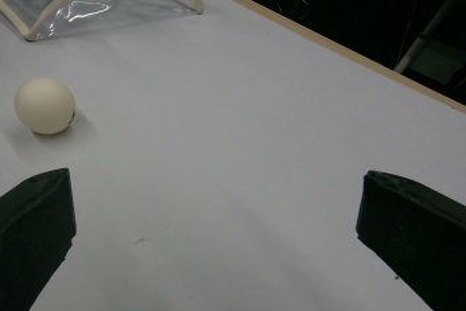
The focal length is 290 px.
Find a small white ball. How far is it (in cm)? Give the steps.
Pixel: (45, 104)
Edges: (45, 78), (45, 133)
Size in the image = 133 − 78 = 55 px
True size ≈ 3.8 cm
Distance from the camera = focal length × true size / size in the image = 290 × 3.8 / 55 = 20.0 cm
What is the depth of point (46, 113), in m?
0.198
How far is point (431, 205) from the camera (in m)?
0.068
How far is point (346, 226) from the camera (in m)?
0.199
